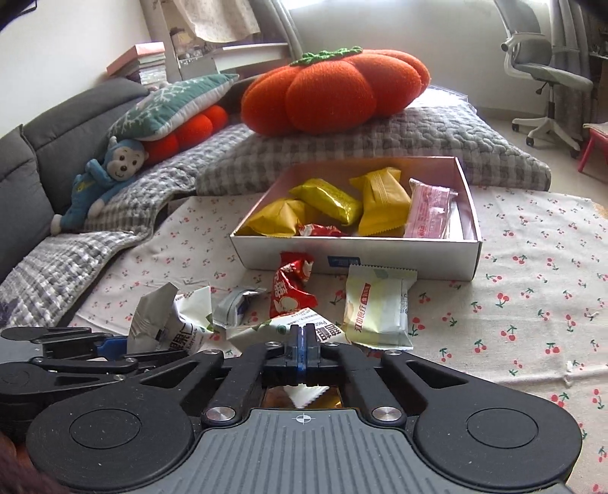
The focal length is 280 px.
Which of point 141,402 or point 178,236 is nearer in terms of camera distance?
point 141,402

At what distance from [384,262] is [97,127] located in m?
1.056

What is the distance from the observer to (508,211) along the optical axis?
29.4 centimetres

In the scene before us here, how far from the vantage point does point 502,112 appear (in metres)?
1.547

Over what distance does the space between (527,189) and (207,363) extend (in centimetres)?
47.7

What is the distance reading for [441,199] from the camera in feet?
0.839

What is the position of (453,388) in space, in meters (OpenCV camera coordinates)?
(0.039, 0.033, 0.061)

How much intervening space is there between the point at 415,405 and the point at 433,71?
7.481ft

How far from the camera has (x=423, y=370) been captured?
0.077 meters

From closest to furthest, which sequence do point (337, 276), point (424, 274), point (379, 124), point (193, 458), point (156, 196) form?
point (193, 458) → point (424, 274) → point (337, 276) → point (379, 124) → point (156, 196)

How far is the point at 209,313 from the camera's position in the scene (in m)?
0.207

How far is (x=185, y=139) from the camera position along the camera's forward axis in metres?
0.685

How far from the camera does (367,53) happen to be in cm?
42.3

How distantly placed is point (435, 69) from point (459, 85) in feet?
0.720

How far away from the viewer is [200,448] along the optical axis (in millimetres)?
45

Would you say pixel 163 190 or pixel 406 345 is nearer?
pixel 406 345

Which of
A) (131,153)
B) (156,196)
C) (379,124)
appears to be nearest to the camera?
(379,124)

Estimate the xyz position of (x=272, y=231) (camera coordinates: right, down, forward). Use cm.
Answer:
(-3.3, -3.2, 29.0)

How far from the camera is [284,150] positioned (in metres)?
0.458

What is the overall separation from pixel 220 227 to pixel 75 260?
0.275 m

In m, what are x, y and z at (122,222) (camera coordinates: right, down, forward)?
(-0.372, -0.082, 0.491)

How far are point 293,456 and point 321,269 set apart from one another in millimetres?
244
